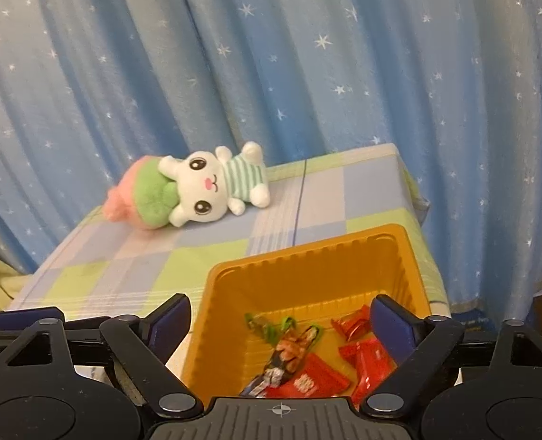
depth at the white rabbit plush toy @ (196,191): 59.4 cm
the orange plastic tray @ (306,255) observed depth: 37.1 cm
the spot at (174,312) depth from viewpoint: 11.3 cm
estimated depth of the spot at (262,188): 60.6 cm
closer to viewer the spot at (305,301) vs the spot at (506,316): the spot at (305,301)
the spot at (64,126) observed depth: 85.7 cm
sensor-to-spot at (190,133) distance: 74.7 cm
